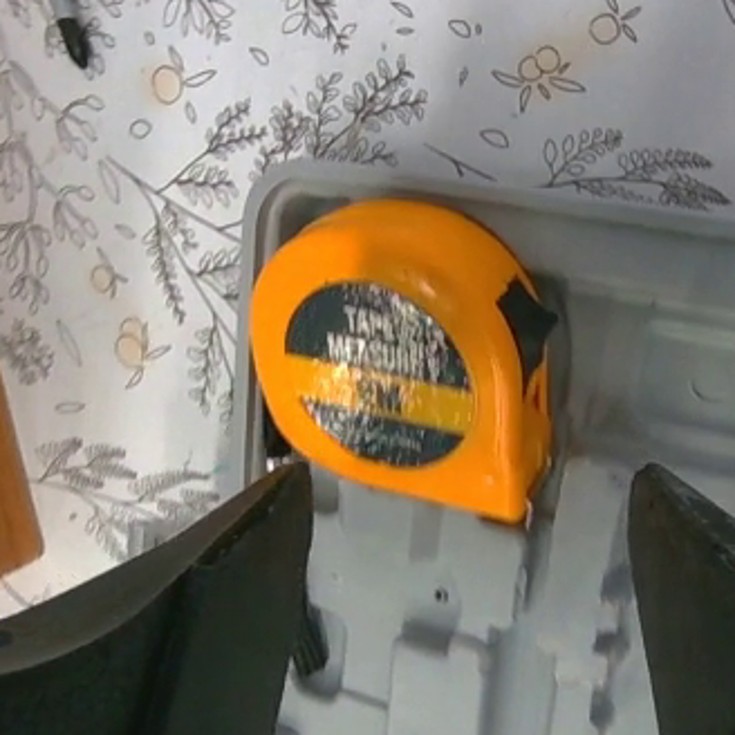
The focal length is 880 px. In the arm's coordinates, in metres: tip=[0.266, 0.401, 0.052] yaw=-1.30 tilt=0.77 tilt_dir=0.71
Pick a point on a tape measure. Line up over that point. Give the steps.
Tape measure: pixel (402, 328)
Spot straight below the gripper: (504, 460)
Gap right in the picture ≈ -0.017 m
Gap up in the picture ≈ 0.025 m
Picture right, in the arm's axes = (cos(yaw), sin(yaw)) = (cos(-1.30), sin(-1.30)) = (0.267, -0.964)
Picture up, in the arm's axes = (-sin(yaw), cos(yaw)) = (0.964, 0.267)
Move = gap right × picture right + gap up × picture up = -0.017 × (0.267, -0.964) + 0.025 × (0.964, 0.267) = (0.020, 0.023) m
Target = tip + move = (0.266, 0.401) + (0.020, 0.023) = (0.286, 0.424) m
Length of the move = √(0.020² + 0.023²) = 0.030 m
Already lined up (within 0.02 m)? 0.030 ≥ 0.02, so no
